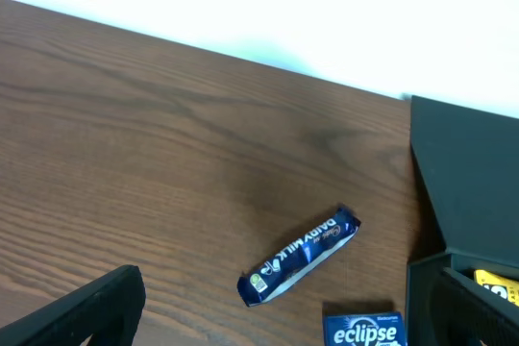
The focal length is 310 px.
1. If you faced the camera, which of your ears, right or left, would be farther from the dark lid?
right
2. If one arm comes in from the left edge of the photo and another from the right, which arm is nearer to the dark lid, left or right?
right
